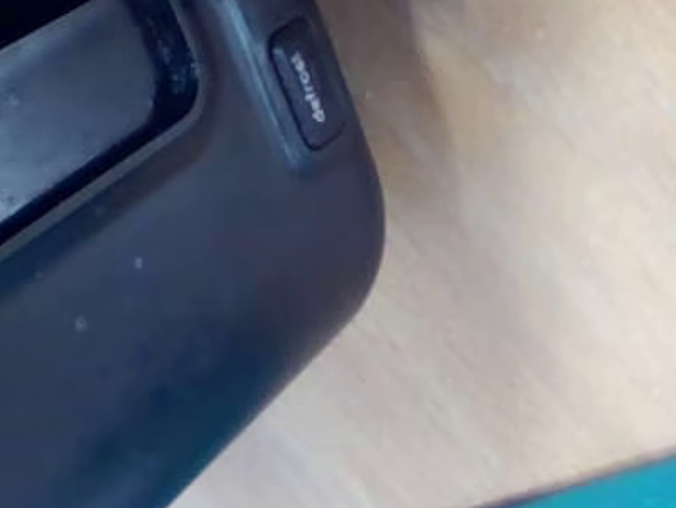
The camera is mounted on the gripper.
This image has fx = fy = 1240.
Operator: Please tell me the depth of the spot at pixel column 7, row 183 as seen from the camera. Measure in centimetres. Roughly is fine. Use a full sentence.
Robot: The spot at pixel column 7, row 183 sits 25 cm from the camera.
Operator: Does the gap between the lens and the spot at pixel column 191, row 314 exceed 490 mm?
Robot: No
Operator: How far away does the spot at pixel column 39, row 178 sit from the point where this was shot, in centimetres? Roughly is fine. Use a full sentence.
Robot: Seen from the camera, the spot at pixel column 39, row 178 lies at a depth of 26 cm.
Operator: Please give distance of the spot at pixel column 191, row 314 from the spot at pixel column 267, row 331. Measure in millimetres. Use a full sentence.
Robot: The distance of the spot at pixel column 191, row 314 from the spot at pixel column 267, row 331 is about 29 mm.
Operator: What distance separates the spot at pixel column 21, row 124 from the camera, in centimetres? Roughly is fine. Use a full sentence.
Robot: Looking through the camera, the spot at pixel column 21, row 124 is about 26 cm away.
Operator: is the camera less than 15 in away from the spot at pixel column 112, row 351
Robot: Yes
